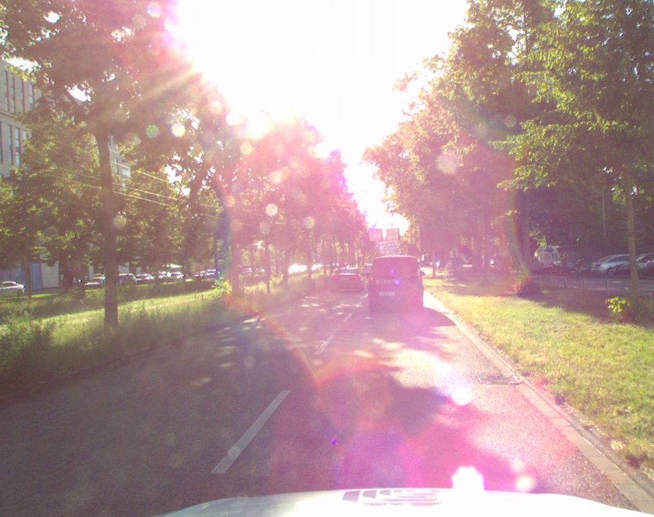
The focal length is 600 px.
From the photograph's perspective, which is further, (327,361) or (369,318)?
(369,318)

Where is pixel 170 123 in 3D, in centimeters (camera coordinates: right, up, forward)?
(-339, 295, 1378)

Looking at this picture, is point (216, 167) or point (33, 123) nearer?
point (33, 123)

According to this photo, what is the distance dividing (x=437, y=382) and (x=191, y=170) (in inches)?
587

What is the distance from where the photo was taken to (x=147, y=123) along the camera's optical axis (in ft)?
46.0

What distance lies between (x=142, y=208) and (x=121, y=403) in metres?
36.4

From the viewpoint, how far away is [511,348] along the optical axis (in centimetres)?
936

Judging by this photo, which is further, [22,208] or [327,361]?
[22,208]

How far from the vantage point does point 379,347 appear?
11.2 m

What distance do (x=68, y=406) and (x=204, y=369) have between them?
2.49 m

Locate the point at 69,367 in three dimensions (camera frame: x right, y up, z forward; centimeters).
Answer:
(-356, -152, 885)

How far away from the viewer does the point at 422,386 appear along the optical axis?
291 inches

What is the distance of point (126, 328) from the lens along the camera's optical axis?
39.6 ft

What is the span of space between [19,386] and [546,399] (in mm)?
6239

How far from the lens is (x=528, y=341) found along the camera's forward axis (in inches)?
392

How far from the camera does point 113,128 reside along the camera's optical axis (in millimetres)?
11226

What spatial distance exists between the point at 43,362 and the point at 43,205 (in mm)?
27788

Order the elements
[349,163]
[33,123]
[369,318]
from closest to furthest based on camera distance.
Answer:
[33,123]
[369,318]
[349,163]

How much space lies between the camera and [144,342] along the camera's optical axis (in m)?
11.5

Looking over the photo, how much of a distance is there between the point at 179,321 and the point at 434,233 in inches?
1417

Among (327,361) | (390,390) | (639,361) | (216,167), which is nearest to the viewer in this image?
(390,390)

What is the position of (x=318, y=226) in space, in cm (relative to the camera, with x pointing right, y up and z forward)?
(-42, 238, 4522)

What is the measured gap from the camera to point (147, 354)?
11.1 meters
